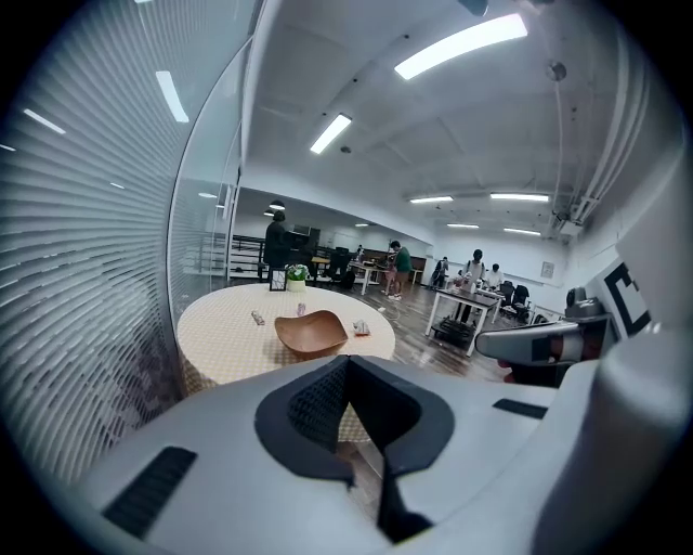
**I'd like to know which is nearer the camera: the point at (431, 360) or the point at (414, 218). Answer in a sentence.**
Of the point at (431, 360) and the point at (414, 218), nearest the camera position is the point at (431, 360).

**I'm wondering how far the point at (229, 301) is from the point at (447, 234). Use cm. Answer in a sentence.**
The Euclidean distance from the point at (447, 234) to the point at (229, 301) measures 711 centimetres.

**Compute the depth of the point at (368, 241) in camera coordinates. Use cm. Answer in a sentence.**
Along the camera's viewing axis, the point at (368, 241) is 587 centimetres out.

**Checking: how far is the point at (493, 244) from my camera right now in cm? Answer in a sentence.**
Along the camera's viewing axis, the point at (493, 244) is 478 centimetres out.

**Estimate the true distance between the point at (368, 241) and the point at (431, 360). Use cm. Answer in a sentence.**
Between the point at (368, 241) and the point at (431, 360), the distance is 477 centimetres.

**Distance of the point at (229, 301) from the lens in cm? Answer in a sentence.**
From the viewpoint of this photo, the point at (229, 301) is 71 centimetres away.

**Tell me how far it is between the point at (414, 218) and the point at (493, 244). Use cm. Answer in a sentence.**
Between the point at (414, 218) and the point at (493, 244), the distance is 318 centimetres.

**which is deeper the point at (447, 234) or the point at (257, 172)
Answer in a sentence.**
Of the point at (447, 234) and the point at (257, 172), the one with the larger depth is the point at (447, 234).

